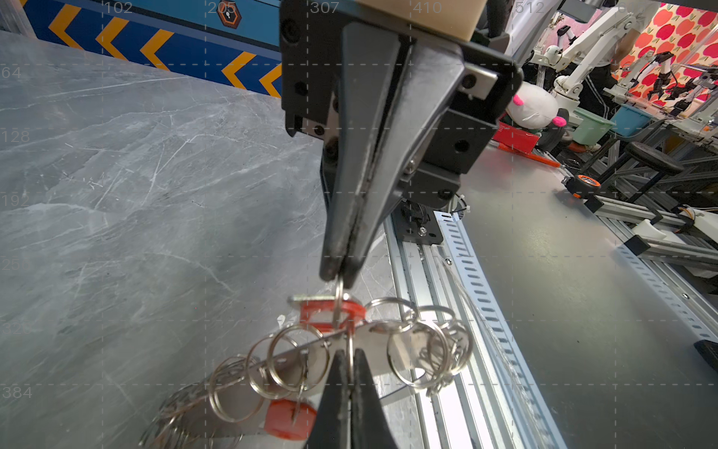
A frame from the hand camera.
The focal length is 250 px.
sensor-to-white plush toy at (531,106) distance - 58.4 cm
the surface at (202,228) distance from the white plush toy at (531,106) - 70.9 cm
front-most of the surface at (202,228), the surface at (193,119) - the surface at (202,228)
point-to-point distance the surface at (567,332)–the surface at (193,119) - 60.4 cm
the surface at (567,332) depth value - 31.1 cm
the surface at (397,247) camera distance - 33.5 cm
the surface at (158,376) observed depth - 18.5 cm
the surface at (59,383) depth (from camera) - 16.8 cm
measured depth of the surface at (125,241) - 24.7 cm
